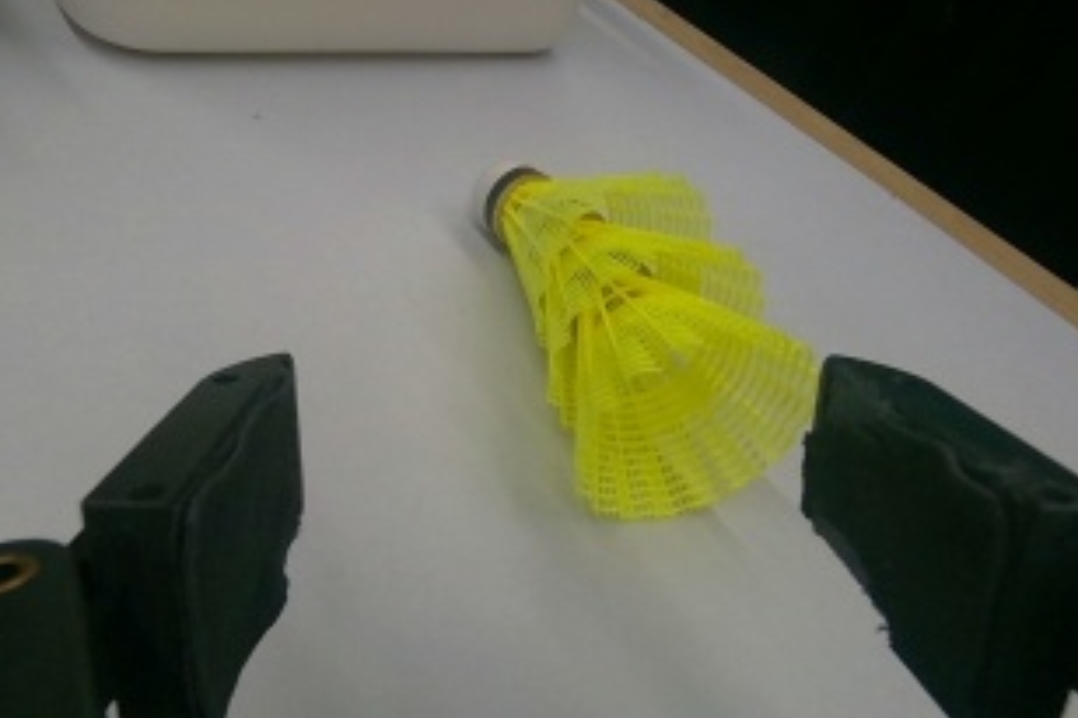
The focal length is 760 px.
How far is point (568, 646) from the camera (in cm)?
17.0
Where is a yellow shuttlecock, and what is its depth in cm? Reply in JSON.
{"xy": [677, 411], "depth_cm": 21.3}
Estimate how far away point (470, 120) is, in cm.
32.9
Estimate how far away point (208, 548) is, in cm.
6.8
